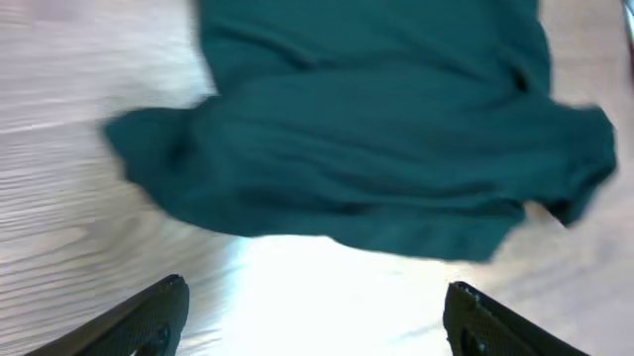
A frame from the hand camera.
What's the along-axis gap between the gripper tips and the garment at (379, 138) (cm)? Roughly is fine. Tell me briefly. 26 centimeters ahead.
I need to line up with the garment at (379, 138). How far sideways (cm)? Roughly is fine. Answer in a sentence. That's 7 centimeters to the right.
